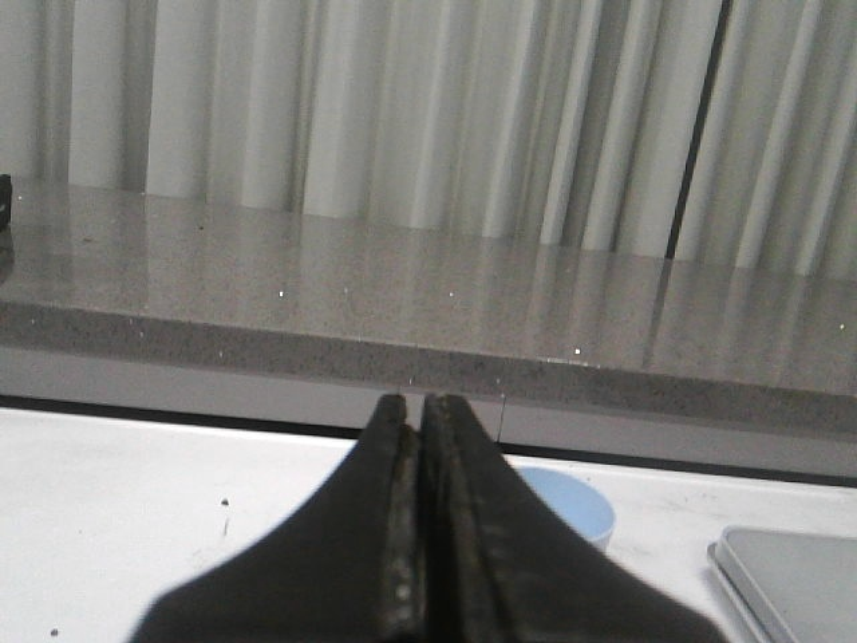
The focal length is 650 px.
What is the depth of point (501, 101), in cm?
102.9
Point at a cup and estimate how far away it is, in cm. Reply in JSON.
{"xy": [575, 503], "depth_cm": 41.4}
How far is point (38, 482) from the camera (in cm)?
47.8
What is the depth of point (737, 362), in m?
0.647
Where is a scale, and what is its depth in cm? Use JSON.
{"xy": [790, 578], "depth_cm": 41.9}
